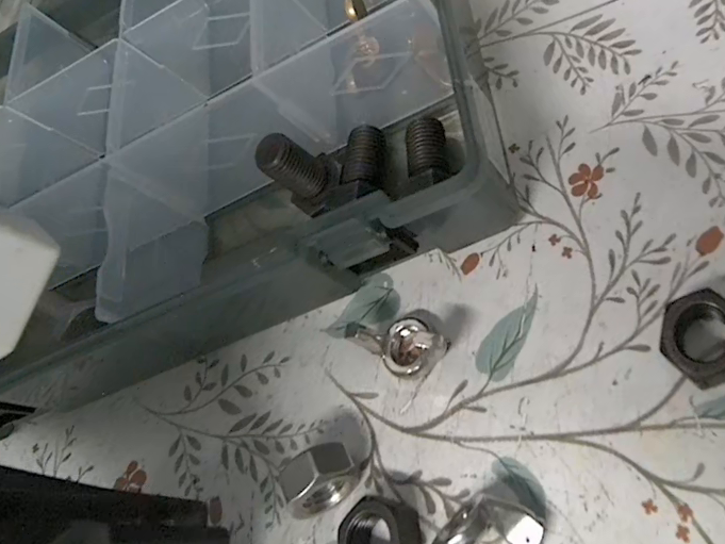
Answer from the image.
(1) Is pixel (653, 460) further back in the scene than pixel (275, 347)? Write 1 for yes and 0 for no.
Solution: 0
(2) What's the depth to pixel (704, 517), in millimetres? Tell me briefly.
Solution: The depth is 199 mm.
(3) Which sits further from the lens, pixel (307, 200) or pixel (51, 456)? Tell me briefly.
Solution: The farther one is pixel (51, 456).
